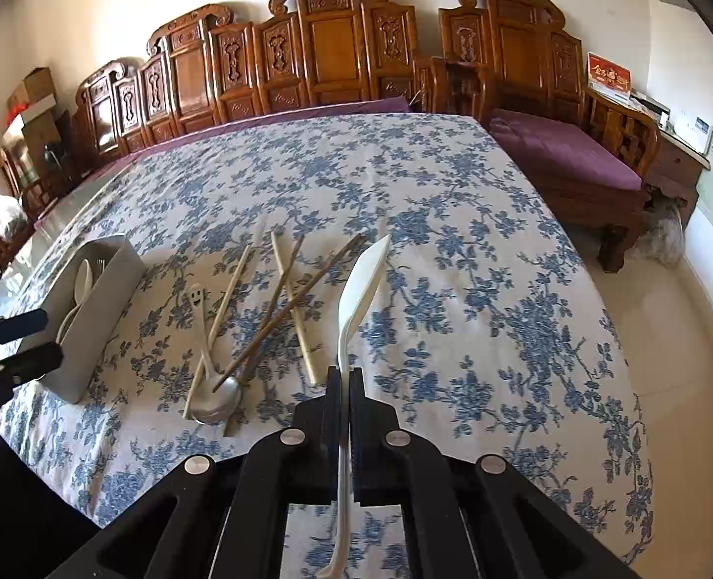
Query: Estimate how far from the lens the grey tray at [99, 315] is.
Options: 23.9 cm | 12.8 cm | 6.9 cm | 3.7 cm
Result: 23.9 cm
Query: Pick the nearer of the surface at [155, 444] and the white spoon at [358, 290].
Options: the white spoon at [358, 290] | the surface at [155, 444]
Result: the white spoon at [358, 290]
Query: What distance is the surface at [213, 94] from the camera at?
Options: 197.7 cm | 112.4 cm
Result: 112.4 cm
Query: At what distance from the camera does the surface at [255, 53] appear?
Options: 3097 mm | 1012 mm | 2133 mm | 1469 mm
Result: 1012 mm
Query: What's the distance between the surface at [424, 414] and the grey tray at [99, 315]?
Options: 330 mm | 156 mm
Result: 330 mm
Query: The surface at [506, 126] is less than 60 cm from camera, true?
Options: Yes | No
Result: No
